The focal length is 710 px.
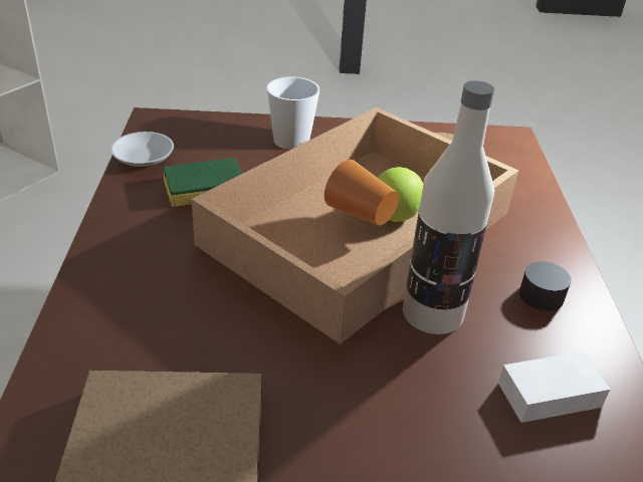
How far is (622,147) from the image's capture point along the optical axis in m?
2.491

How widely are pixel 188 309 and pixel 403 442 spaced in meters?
0.305

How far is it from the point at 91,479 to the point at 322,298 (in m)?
0.308

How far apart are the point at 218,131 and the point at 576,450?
762 millimetres

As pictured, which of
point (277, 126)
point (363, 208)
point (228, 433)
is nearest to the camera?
point (228, 433)

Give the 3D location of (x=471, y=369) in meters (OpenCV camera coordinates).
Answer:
(0.170, 0.145, 0.809)

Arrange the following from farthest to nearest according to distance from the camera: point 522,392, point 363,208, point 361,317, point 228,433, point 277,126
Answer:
point 277,126 → point 363,208 → point 361,317 → point 522,392 → point 228,433

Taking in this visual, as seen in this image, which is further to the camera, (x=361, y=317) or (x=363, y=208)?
(x=363, y=208)

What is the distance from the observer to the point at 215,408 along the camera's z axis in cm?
70.8

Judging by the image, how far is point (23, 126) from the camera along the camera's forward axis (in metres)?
2.164

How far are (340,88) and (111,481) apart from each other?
226.2 cm

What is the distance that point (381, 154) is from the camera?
1.168 meters

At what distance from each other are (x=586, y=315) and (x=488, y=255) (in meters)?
0.152

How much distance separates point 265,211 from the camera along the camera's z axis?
1026 millimetres

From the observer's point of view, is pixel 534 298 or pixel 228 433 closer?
pixel 228 433

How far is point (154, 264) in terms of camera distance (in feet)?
3.030

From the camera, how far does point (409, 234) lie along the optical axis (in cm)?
100.0

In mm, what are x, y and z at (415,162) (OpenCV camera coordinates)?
(148, -124, 1125)

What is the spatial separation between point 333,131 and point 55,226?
116.6 centimetres

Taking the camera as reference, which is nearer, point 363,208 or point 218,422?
point 218,422

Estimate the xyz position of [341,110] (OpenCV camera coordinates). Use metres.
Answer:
(0.071, -0.473, 2.593)

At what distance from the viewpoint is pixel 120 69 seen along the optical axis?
2.767 m

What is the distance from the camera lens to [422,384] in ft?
2.582
